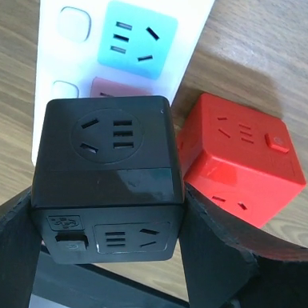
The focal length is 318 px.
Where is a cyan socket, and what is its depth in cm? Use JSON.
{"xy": [137, 38], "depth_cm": 15.4}
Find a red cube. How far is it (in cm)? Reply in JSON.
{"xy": [241, 165], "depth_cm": 15.9}
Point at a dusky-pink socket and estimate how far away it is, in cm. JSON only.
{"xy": [121, 87], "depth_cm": 17.4}
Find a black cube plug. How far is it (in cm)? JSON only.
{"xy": [105, 154], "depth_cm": 12.9}
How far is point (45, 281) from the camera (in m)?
0.431
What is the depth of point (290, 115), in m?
0.205
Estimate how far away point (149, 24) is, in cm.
14.9
